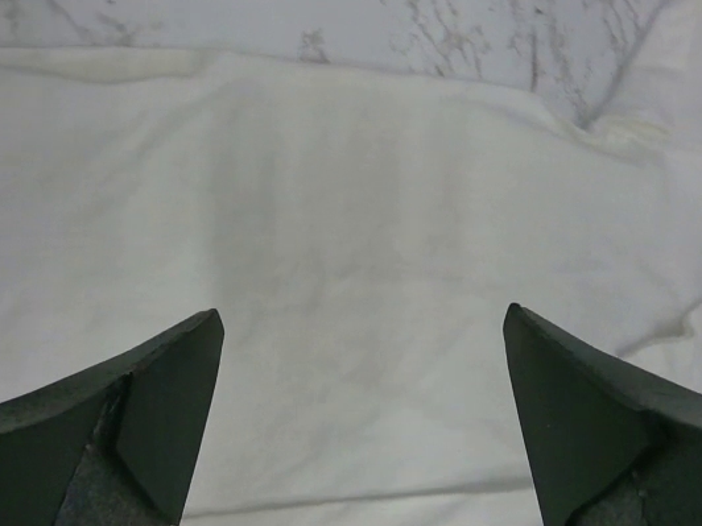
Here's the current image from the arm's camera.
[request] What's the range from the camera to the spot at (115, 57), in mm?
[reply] I'd estimate 277 millimeters.
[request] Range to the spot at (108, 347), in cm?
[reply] It's roughly 27.7 centimeters from the lens.
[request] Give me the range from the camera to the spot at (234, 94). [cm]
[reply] Roughly 29.4 centimeters.
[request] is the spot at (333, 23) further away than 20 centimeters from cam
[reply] Yes.
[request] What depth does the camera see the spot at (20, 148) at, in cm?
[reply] It's 26.6 centimeters away.
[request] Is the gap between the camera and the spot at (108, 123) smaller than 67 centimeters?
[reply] Yes.
